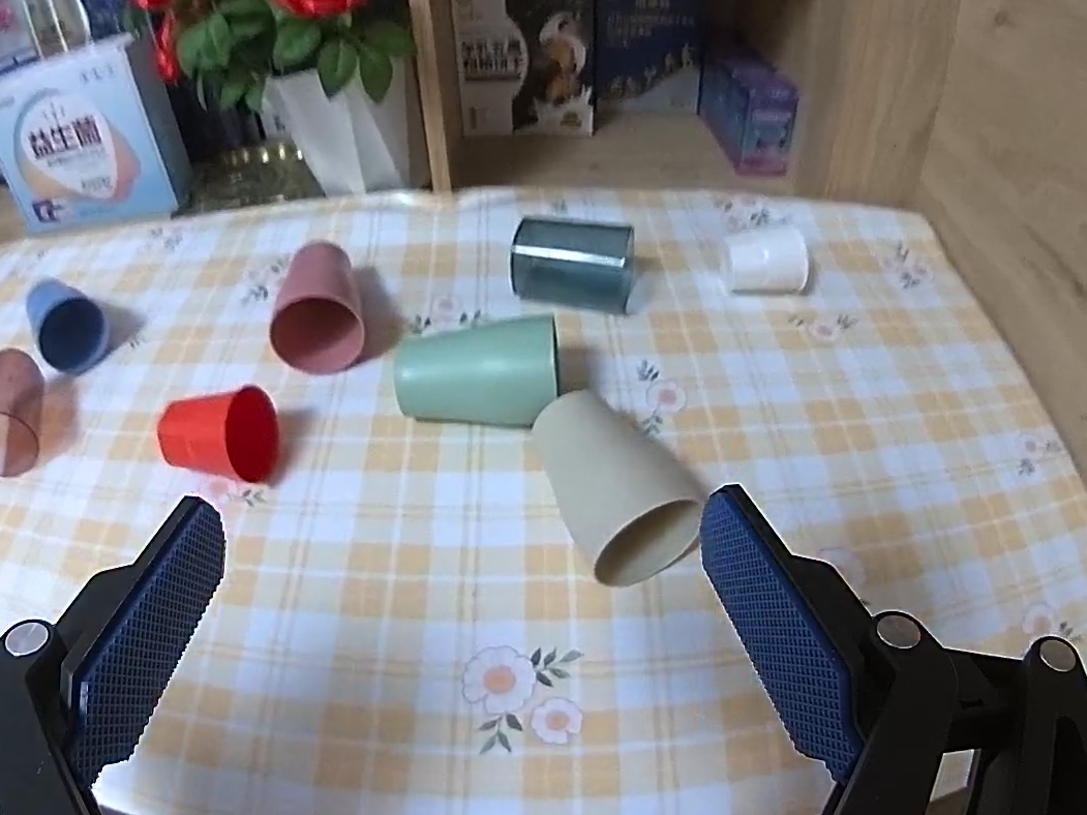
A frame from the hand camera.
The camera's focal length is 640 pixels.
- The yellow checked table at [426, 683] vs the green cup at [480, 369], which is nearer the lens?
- The yellow checked table
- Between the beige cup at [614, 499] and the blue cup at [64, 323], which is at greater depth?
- The blue cup
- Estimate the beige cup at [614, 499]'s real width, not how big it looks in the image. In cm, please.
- 7.0 centimetres
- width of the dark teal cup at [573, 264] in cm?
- 9.7 centimetres
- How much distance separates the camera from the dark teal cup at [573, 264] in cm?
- 48.8 centimetres
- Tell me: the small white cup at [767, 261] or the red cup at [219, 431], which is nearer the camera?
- The red cup
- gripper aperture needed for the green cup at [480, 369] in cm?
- 6.6 centimetres
